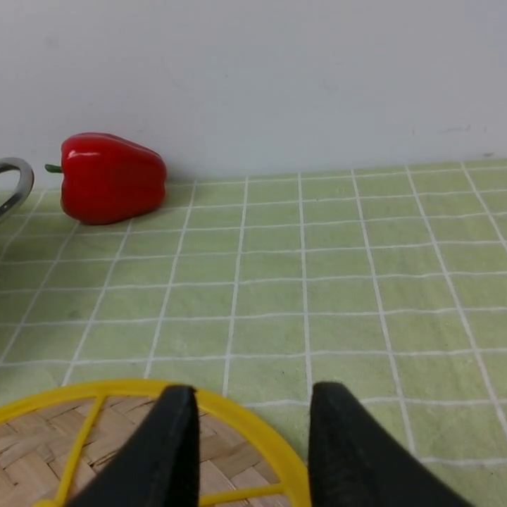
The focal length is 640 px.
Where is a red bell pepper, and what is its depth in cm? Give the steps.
Pixel: (115, 171)
Endpoints: (61, 189), (161, 158)
Size in pixels = sqrt((161 - 61)**2 + (189 - 158)**2) = 105 px
Physical size ~ 8.5 cm
Depth = focal length * physical size / size in pixels = 640 * 8.5 / 105 = 51.8 cm
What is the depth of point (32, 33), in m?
0.51
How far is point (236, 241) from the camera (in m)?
0.46
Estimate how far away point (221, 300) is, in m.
0.39
